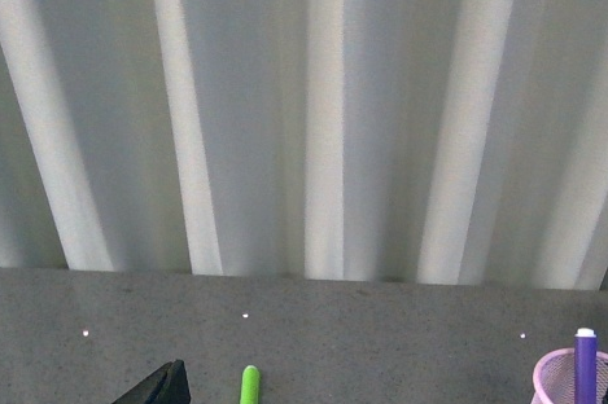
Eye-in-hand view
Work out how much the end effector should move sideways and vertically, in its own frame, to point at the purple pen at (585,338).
Move 16.9 centimeters right and 16.1 centimeters down.
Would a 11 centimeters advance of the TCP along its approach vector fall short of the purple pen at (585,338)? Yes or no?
Yes
